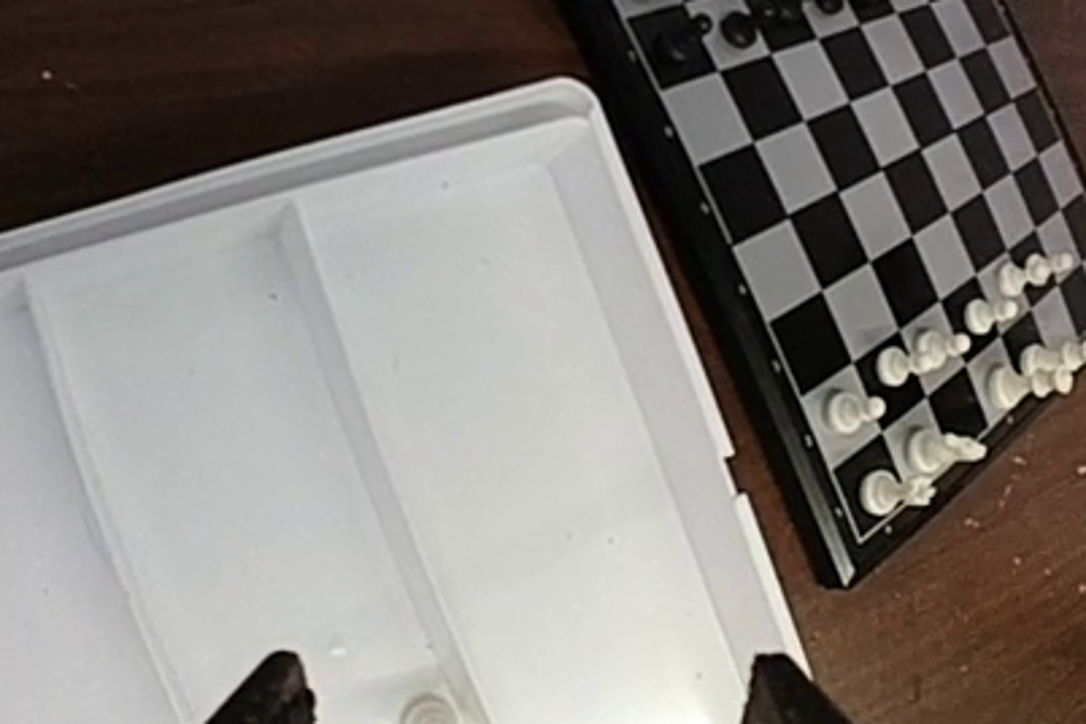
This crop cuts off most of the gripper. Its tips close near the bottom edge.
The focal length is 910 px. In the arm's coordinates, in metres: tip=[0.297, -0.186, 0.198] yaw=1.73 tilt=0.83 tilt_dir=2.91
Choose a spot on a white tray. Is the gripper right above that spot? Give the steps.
White tray: pixel (355, 403)
Where the gripper would land: (295, 585)
Gap right in the picture: about 0.014 m
Gap up in the picture: about 0.056 m
Picture right, in the arm's axes = (cos(yaw), sin(yaw)) = (cos(1.73), sin(1.73)) = (-0.159, 0.987)
Picture up, in the arm's axes = (-sin(yaw), cos(yaw)) = (-0.987, -0.159)
Move = gap right * picture right + gap up * picture up = 0.014 * (-0.159, 0.987) + 0.056 * (-0.987, -0.159) = (-0.057, 0.005) m
New position = tip + move = (0.297, -0.186) + (-0.057, 0.005) = (0.240, -0.181) m
Distance to move = sqrt((-0.057)^2 + 0.005^2) = 0.057 m
Lined up (within 0.02 m)? 0.057 >= 0.02, so no
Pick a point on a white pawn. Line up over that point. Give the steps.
White pawn: pixel (849, 411)
Where the gripper would land: (295, 585)
Gap right in the picture: about 0.199 m
Gap up in the picture: about 0.061 m
Picture right, in the arm's axes = (cos(yaw), sin(yaw)) = (cos(1.73), sin(1.73)) = (-0.159, 0.987)
Picture up, in the arm's axes = (-sin(yaw), cos(yaw)) = (-0.987, -0.159)
Move = gap right * picture right + gap up * picture up = 0.199 * (-0.159, 0.987) + 0.061 * (-0.987, -0.159) = (-0.092, 0.187) m
New position = tip + move = (0.297, -0.186) + (-0.092, 0.187) = (0.205, 0.001) m
Distance to move = sqrt((-0.092)^2 + 0.187^2) = 0.208 m
Lined up before moving (within 0.02 m)? 0.208 >= 0.02, so no
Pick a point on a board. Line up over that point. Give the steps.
Board: pixel (817, 79)
Where the gripper would land: (295, 585)
Gap right in the picture: about 0.201 m
Gap up in the picture: about 0.204 m
Picture right, in the arm's axes = (cos(yaw), sin(yaw)) = (cos(1.73), sin(1.73)) = (-0.159, 0.987)
Picture up, in the arm's axes = (-sin(yaw), cos(yaw)) = (-0.987, -0.159)
Move = gap right * picture right + gap up * picture up = 0.201 * (-0.159, 0.987) + 0.204 * (-0.987, -0.159) = (-0.233, 0.166) m
New position = tip + move = (0.297, -0.186) + (-0.233, 0.166) = (0.064, -0.020) m
Distance to move = sqrt((-0.233)^2 + 0.166^2) = 0.286 m
Lined up before moving (within 0.02 m)? 0.286 >= 0.02, so no
